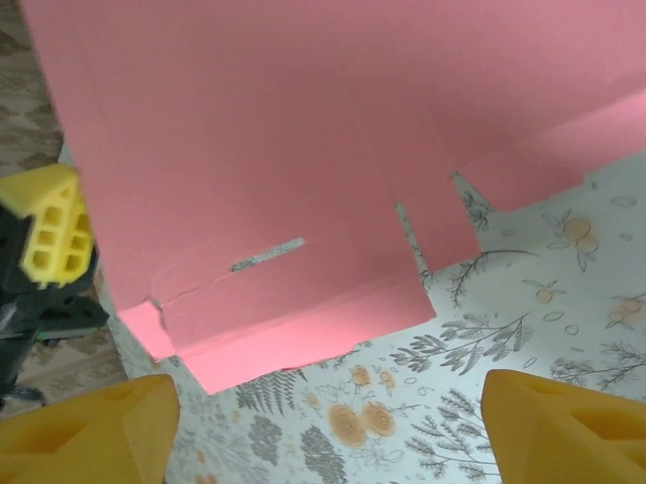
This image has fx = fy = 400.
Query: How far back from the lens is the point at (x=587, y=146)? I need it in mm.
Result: 153 mm.
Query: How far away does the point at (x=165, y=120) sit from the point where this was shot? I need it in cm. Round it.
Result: 20 cm.
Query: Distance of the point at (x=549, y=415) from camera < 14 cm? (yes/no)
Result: Yes.
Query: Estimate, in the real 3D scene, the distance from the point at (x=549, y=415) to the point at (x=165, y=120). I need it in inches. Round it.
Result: 8 in.
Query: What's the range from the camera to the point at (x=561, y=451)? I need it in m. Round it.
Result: 0.06 m.
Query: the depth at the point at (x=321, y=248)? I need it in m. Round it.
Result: 0.18 m.
